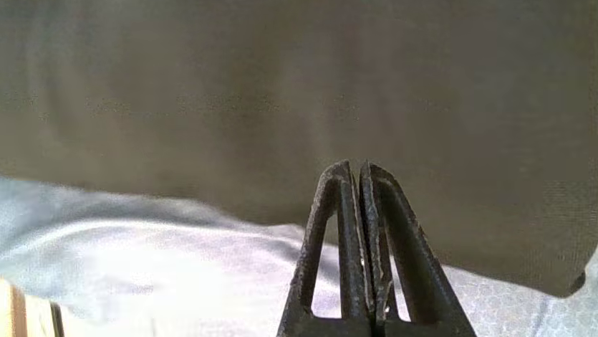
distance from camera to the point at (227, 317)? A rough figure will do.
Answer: 340 mm
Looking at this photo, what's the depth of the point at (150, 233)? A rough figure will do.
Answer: 354 mm
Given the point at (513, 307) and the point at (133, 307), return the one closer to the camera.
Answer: the point at (513, 307)
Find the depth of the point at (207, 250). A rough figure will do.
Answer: 331 mm
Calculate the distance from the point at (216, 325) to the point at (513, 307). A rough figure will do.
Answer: 213 mm
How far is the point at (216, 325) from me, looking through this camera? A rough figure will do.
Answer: 348 mm
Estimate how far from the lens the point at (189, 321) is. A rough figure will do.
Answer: 362 mm
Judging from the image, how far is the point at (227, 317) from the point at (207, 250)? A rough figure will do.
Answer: 54 mm
